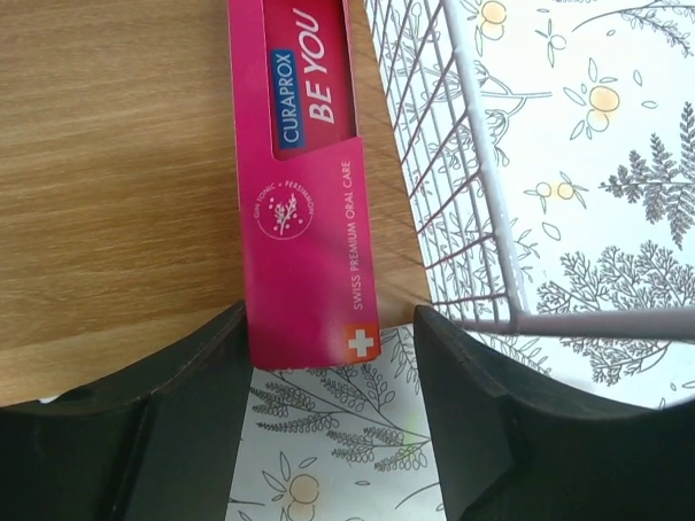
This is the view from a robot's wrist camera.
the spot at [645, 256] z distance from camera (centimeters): 18
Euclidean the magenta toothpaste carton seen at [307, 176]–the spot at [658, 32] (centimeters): 17
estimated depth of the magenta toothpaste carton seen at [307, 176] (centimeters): 12
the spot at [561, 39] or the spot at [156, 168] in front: spot at [156, 168]
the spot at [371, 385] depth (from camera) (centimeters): 17
